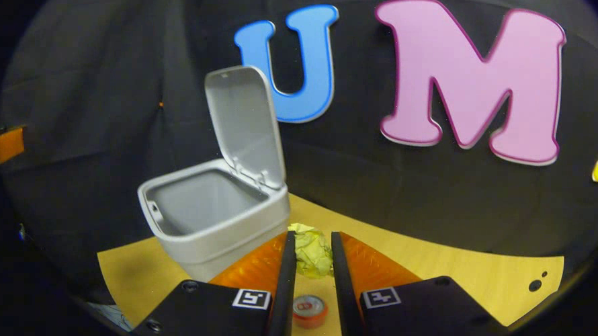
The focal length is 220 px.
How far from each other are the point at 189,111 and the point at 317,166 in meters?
0.562

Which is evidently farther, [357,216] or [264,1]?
[357,216]

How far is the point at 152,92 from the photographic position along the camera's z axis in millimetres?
600

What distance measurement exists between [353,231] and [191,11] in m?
1.050

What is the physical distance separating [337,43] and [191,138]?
2.250ft

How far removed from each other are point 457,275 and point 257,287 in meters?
0.576

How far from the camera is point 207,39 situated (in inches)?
22.37

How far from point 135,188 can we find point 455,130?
114.3cm

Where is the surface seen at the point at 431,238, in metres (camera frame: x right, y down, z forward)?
(0.353, 0.230, 0.477)

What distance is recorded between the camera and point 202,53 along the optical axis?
619 millimetres

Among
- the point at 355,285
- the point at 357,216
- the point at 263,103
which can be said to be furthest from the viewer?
the point at 357,216

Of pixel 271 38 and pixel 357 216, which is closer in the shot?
pixel 271 38

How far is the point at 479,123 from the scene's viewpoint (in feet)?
0.899

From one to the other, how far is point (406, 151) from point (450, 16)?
321mm

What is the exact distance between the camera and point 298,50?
0.412 metres

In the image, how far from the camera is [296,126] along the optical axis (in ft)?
1.772

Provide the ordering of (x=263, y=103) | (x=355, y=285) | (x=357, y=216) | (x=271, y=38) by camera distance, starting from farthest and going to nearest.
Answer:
(x=357, y=216), (x=271, y=38), (x=263, y=103), (x=355, y=285)

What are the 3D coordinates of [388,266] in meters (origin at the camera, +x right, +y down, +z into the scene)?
(0.046, 0.060, 0.095)

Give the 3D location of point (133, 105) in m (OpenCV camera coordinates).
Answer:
(-0.610, -0.234, 0.577)

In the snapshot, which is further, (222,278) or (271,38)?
(271,38)

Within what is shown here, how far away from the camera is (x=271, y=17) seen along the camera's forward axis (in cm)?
39.6

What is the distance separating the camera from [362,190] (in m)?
0.536

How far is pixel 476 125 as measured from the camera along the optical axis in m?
0.280
